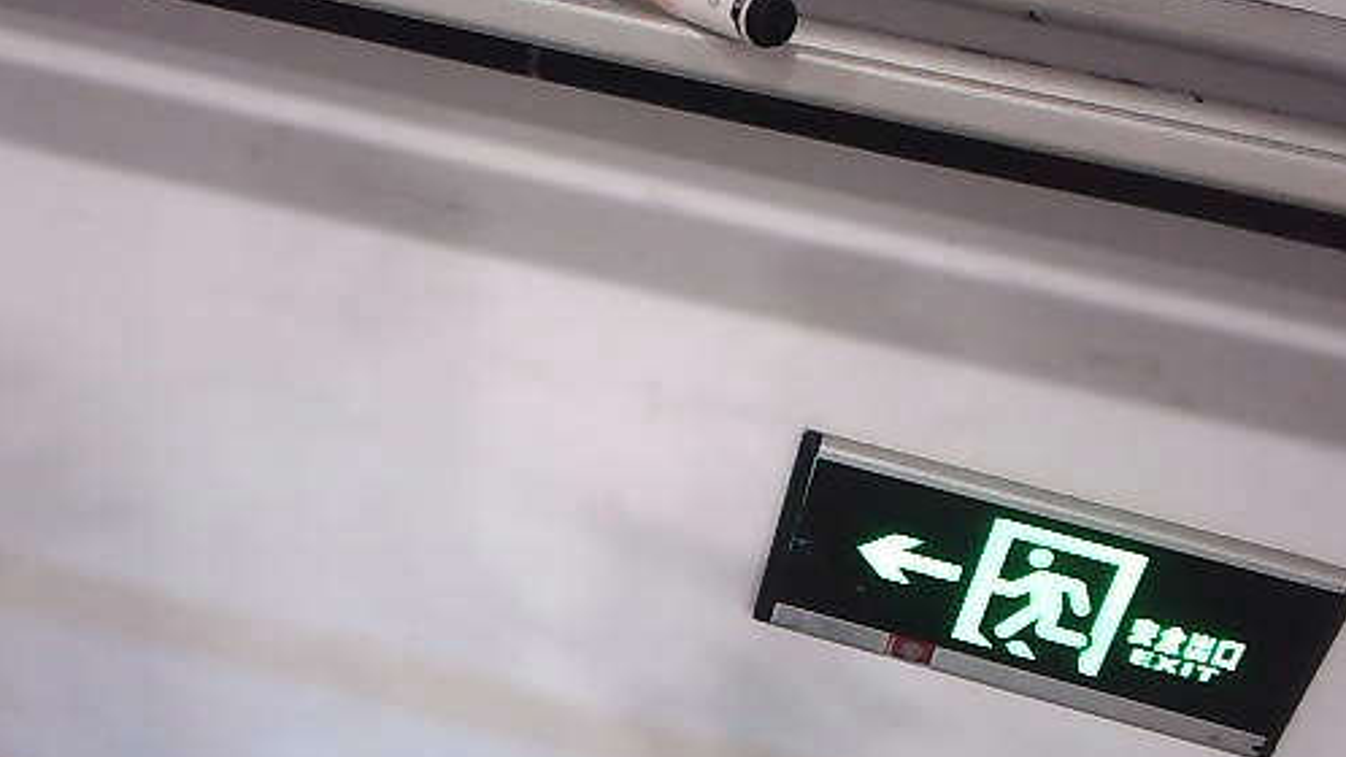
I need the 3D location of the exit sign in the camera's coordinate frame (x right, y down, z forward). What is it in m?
0.354, 0.145, 0.874
